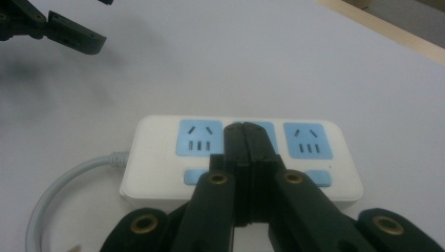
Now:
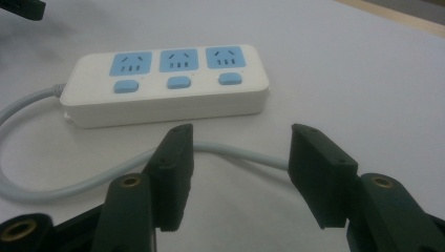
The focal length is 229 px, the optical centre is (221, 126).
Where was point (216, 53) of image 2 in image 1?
[296, 132]
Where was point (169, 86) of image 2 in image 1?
hidden
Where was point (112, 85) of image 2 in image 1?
[180, 171]
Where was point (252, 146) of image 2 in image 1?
out of view
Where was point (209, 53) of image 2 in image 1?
[288, 131]
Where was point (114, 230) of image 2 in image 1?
on the gripper
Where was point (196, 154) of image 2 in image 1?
out of view
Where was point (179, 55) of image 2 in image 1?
[254, 130]
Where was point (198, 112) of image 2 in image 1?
hidden
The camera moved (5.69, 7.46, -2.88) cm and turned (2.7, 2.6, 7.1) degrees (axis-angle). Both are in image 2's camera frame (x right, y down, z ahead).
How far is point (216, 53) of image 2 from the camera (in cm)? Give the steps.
In image 1: (296, 132)
Lens distortion: small
Corrected for the turn = (296, 132) rotated by (-2.7, -2.6, -7.1) degrees = (286, 134)
Parallax in y = 134 - 53 = 81 px
Pixels from centre = 134 - 126 = 8 px
Depth = (focal length * move down - pixels from centre * move ahead) / parallax = (229 * 7.46 - 8 * (-2.88)) / 81 = (1708.34 - (-23.04)) / 81 = 1731.38 / 81 = 21.4 cm
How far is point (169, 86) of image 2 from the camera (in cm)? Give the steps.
In image 1: hidden, so can't triangulate
Depth ~ 18.0 cm
